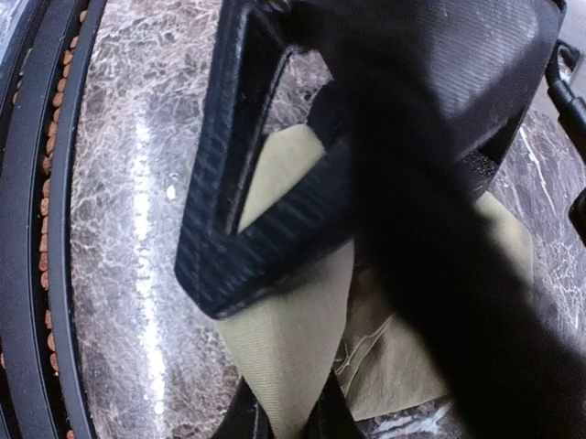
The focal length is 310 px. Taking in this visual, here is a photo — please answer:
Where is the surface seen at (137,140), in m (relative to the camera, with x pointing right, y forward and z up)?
(-0.057, 0.109, 0.031)

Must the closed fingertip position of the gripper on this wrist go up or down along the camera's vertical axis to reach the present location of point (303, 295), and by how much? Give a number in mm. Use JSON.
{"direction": "up", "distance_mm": 36}

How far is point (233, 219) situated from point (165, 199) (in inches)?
2.17

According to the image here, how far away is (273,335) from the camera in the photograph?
6.3 centimetres

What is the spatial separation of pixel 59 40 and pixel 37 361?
149mm

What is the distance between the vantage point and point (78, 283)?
3.79 inches

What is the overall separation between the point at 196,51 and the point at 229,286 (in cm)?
10.9

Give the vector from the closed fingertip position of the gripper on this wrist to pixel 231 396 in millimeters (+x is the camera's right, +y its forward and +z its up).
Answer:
(-19, 4, -10)

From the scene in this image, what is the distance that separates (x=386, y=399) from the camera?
10.1 cm

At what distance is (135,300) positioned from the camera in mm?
99

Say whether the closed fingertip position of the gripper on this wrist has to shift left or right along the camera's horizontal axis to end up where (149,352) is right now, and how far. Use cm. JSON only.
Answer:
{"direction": "left", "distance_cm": 4.7}

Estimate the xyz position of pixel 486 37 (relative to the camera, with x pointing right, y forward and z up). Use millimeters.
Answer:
(26, 30, 24)

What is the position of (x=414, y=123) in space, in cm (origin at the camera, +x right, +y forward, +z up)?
(1.8, 3.9, 1.3)

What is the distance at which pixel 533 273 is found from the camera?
126mm

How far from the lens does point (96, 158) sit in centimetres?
10.6

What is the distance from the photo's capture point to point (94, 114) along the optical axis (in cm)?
10.9

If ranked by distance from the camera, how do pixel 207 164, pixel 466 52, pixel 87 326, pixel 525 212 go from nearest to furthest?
1. pixel 466 52
2. pixel 207 164
3. pixel 87 326
4. pixel 525 212

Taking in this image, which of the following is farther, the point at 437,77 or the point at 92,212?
the point at 92,212

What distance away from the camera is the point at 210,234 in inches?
2.45

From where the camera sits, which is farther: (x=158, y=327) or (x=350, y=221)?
(x=158, y=327)

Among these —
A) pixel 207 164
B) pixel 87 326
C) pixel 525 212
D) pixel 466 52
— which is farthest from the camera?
pixel 525 212

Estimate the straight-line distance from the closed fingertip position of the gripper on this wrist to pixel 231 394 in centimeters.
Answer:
2.2

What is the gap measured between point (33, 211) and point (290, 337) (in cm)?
11.2

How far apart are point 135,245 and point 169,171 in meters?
0.030

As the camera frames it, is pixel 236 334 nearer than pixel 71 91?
Yes

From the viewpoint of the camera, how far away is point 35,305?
0.093 meters

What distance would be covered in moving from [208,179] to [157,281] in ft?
0.187
